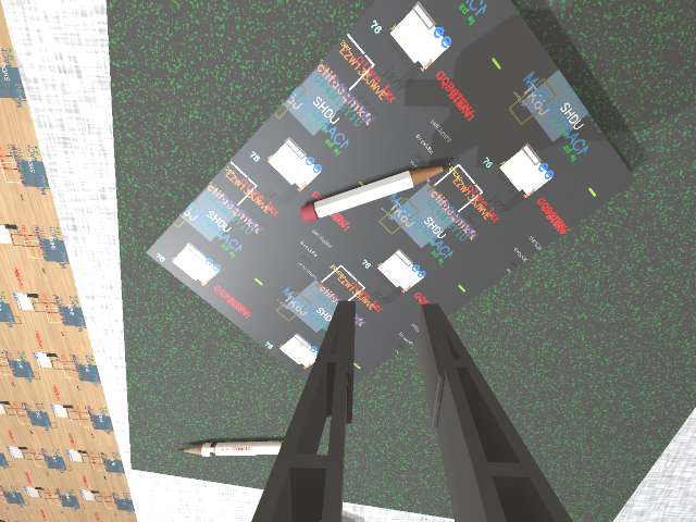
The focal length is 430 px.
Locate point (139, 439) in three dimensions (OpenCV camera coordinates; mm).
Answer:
(-174, 149, 355)

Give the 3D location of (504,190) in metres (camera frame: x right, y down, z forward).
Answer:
(0.088, -0.039, 0.239)

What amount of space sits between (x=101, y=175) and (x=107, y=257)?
0.184ft

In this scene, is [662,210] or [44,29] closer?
[44,29]

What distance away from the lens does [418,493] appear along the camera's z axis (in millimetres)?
372

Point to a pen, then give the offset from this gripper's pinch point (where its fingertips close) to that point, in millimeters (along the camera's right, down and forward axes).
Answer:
(235, 448), offset (-102, 132, 217)

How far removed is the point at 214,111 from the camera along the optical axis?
0.240 meters

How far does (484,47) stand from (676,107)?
11.5 cm

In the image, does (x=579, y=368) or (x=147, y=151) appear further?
(x=579, y=368)

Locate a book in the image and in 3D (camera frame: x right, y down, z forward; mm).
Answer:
(376, 129), at (15, -70, 227)

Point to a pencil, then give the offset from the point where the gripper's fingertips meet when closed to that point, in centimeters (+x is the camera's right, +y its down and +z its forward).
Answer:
(368, 193), offset (-0.1, -5.6, 10.7)

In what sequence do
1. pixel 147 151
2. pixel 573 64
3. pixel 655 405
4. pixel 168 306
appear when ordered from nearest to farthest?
pixel 573 64 < pixel 147 151 < pixel 168 306 < pixel 655 405

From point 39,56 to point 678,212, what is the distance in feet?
1.235

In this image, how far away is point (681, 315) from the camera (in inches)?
11.27

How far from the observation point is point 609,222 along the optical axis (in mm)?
260

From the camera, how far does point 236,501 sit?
1.273 feet

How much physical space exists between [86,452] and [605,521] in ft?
5.588

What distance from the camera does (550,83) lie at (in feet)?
0.704

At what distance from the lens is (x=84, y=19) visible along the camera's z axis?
22.4 cm

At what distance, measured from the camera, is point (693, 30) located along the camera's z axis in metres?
0.215
